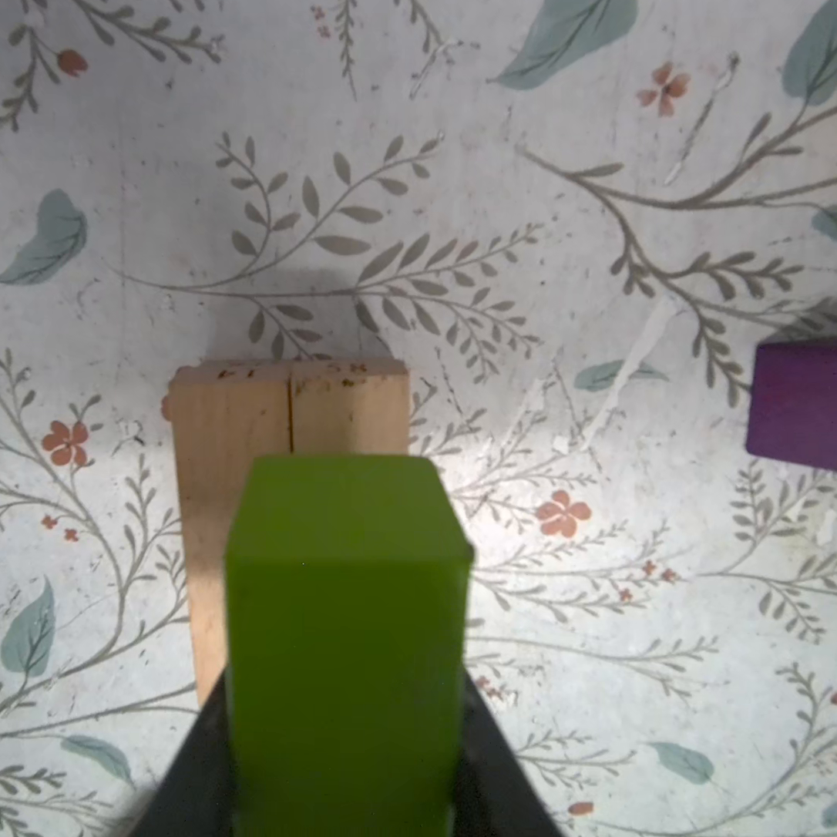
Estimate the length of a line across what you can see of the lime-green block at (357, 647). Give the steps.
Physical size ≈ 2.8 cm
Opposite edges: (229, 647), (462, 647)
Size in pixels = 462 - 229 = 233 px
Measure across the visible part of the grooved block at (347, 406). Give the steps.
Physical size ≈ 2.5 cm
Opposite edges: (290, 406), (410, 406)
Size in pixels = 410 - 290 = 120 px
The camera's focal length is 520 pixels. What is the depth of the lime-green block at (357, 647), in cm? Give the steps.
Depth = focal length × physical size / size in pixels = 520 × 2.8 / 233 = 6.2 cm
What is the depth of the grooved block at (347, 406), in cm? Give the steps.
Depth = focal length × physical size / size in pixels = 520 × 2.5 / 120 = 10.8 cm
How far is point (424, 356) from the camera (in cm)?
13.5
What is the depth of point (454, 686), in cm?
6.4
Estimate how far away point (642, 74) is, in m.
0.120
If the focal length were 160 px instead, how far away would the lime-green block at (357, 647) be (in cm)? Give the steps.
Depth = focal length × physical size / size in pixels = 160 × 2.8 / 233 = 1.9 cm
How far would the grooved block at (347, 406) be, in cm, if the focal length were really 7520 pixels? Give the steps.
Depth = focal length × physical size / size in pixels = 7520 × 2.5 / 120 = 156.7 cm
